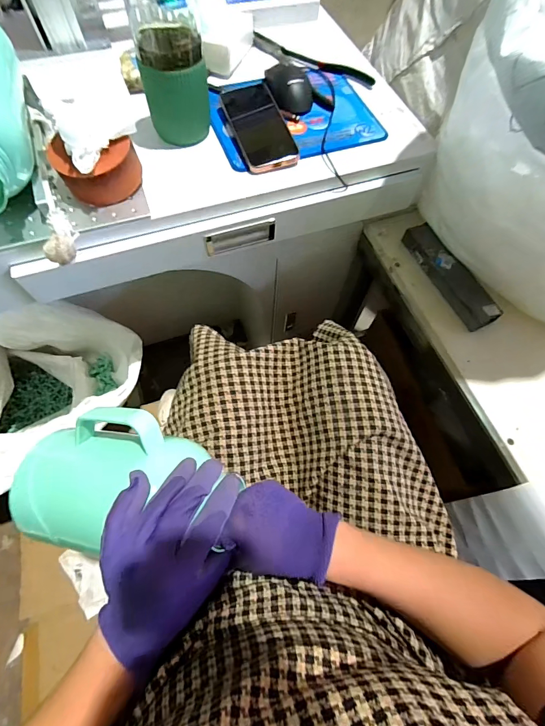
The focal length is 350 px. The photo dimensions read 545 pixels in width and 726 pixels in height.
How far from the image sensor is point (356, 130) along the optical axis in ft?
1.761

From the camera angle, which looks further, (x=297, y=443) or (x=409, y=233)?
(x=409, y=233)

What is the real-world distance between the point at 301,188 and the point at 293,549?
0.462 m

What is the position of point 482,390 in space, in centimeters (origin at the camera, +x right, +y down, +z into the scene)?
(30.2, 4.0, 49.7)

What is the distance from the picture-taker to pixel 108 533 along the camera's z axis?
28.0 centimetres

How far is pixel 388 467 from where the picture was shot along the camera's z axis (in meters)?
0.419

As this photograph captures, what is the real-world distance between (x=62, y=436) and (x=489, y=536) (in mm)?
577

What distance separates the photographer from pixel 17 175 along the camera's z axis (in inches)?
15.77

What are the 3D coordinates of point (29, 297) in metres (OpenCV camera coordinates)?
(-0.336, -0.091, 0.481)

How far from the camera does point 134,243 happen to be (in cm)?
47.4

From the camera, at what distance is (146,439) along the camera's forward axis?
0.330 metres

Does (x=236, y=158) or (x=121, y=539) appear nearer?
(x=121, y=539)

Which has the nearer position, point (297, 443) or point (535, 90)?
point (535, 90)

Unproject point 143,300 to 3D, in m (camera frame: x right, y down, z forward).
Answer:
(-0.354, -0.171, 0.952)

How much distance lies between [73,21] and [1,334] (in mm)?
609

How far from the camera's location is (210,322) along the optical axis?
40.65 inches

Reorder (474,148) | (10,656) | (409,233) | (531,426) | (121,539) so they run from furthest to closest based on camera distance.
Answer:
1. (10,656)
2. (409,233)
3. (531,426)
4. (474,148)
5. (121,539)

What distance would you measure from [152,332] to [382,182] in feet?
2.396

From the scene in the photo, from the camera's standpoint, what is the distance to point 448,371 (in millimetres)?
528

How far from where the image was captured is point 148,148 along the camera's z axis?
0.508 meters

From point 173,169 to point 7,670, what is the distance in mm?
987

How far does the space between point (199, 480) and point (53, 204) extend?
373 millimetres

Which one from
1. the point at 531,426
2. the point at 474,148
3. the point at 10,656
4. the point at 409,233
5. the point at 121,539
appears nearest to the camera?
the point at 121,539
